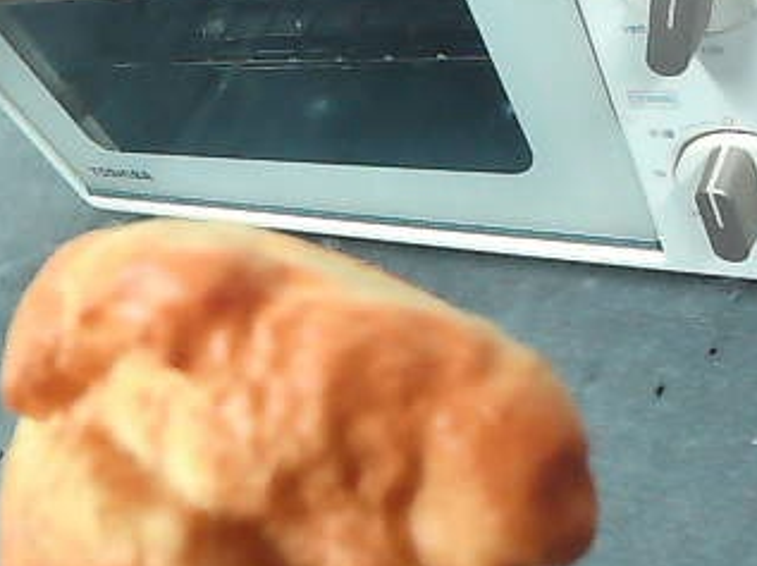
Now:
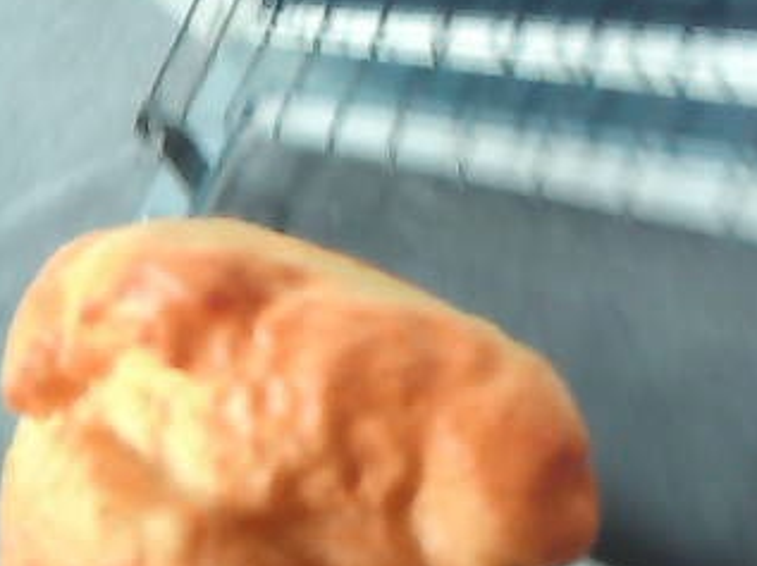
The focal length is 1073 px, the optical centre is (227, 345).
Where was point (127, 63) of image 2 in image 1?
out of view
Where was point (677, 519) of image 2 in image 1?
hidden
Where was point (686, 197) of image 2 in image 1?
hidden
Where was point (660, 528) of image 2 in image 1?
hidden
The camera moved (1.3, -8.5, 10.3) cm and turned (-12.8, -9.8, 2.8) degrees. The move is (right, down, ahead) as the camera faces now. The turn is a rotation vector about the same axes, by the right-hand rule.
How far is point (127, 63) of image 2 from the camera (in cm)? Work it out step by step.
In image 1: out of view, so can't triangulate
Depth by eye ≈ 53.6 cm
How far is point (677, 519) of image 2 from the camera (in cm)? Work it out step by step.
In image 1: hidden, so can't triangulate
Depth by eye ≈ 28.4 cm
